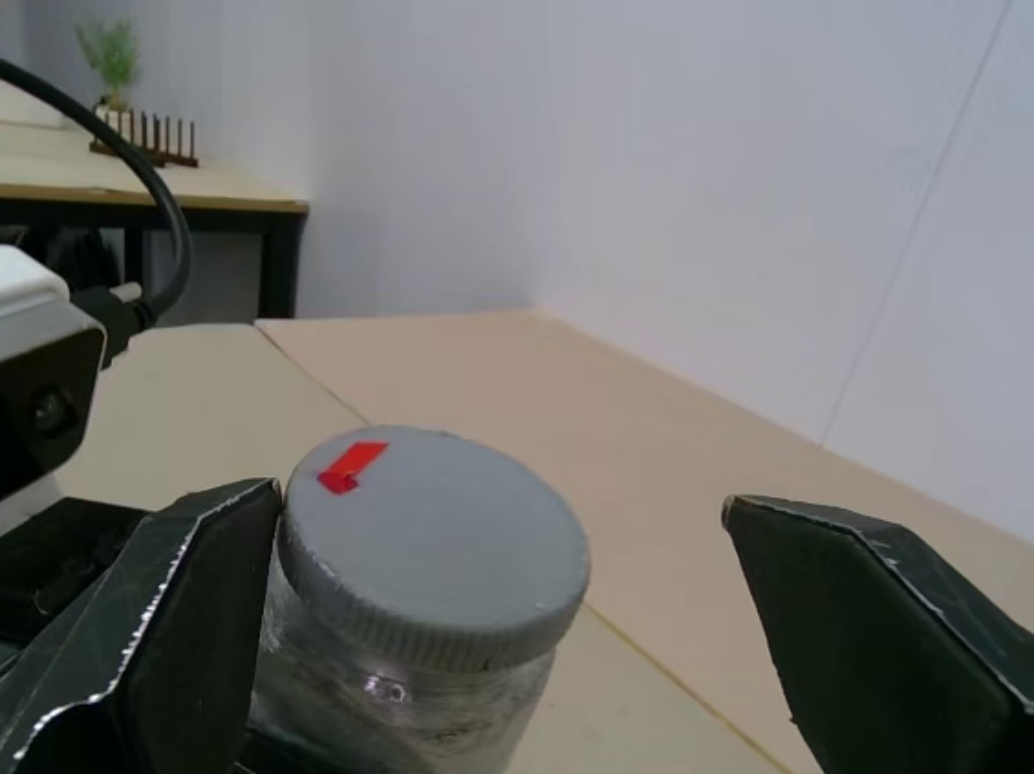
the grey lid at (449,566) grip opening (inches) = 1.6
the grey lid at (449,566) camera distance (inches) = 3.8
